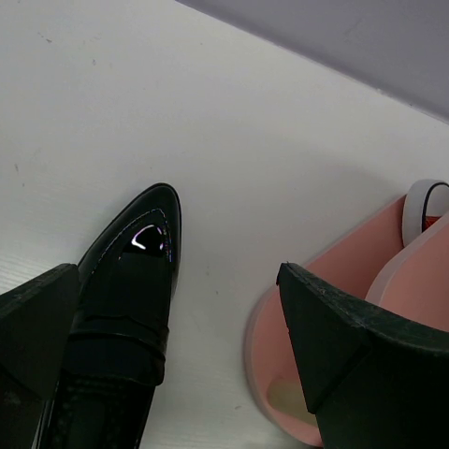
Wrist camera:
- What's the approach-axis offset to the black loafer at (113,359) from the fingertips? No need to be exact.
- 1 cm.
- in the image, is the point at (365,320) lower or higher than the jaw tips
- Lower.
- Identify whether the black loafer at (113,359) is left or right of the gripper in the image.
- Left.
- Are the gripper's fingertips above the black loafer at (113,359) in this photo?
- Yes.
